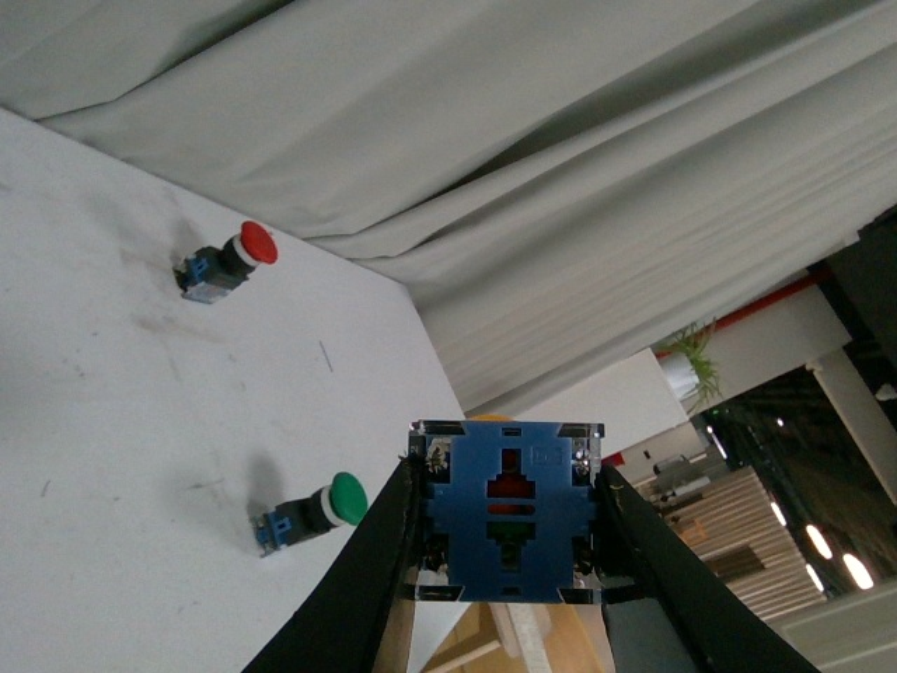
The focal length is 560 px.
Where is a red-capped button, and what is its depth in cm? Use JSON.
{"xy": [257, 239], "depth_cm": 44.0}
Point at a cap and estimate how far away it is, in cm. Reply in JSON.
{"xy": [346, 491], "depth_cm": 38.7}
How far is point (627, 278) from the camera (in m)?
1.170
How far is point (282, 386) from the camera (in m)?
0.518
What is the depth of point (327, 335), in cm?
65.8
